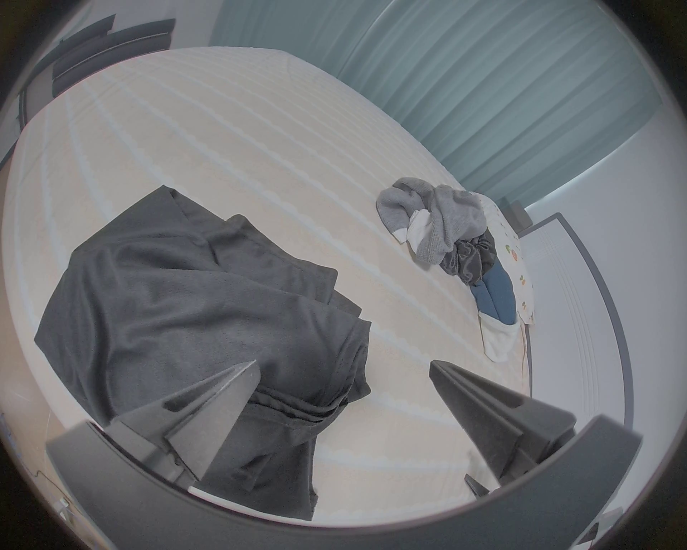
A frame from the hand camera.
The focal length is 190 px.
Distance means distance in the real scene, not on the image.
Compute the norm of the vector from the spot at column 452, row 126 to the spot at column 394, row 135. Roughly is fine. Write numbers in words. Seven hundred forty-one millimetres
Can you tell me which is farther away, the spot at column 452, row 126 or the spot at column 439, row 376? The spot at column 452, row 126
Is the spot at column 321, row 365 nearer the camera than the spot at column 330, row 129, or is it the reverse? The spot at column 321, row 365
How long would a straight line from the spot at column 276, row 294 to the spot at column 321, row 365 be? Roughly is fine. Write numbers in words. Seventy-eight millimetres
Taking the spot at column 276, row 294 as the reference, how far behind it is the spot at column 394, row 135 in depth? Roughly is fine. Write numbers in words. Four hundred seventy-seven millimetres
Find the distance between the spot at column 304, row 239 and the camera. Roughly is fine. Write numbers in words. Two hundred twenty-five millimetres
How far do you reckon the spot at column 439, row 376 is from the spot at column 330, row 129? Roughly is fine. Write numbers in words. Five hundred ten millimetres
